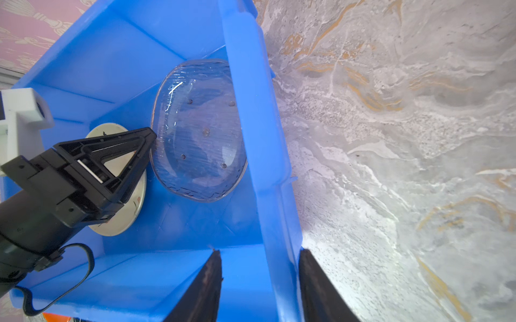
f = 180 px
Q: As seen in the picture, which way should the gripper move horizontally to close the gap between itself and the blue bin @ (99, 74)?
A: left
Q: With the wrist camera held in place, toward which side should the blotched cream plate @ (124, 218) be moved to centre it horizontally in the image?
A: right
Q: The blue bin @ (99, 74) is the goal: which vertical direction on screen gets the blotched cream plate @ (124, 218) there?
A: up
